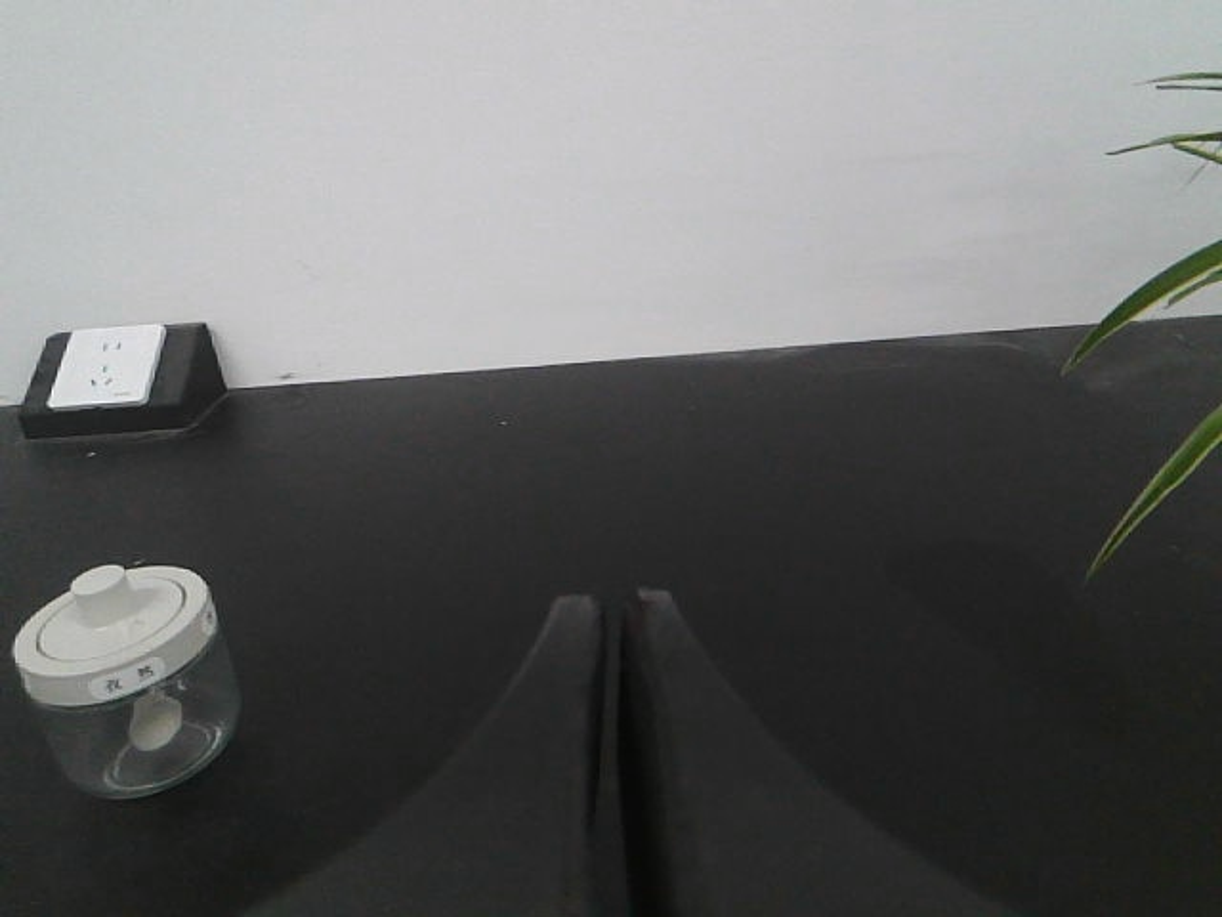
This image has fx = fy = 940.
Would pulling the jar near (125,669) to the right bring it closer to the centre of the photo?
yes
To bring the camera into contact with one of the jar near (125,669) or the wall socket near (107,367), which needs more travel?
the wall socket
Hooking the jar near (125,669) and towing it rightward across the picture would take it which way, toward the centre or away from the centre?
toward the centre
If a ripple spread out evenly in all directions from the camera, which object would it pass first, the jar near (125,669) or the wall socket near (107,367)?
the jar
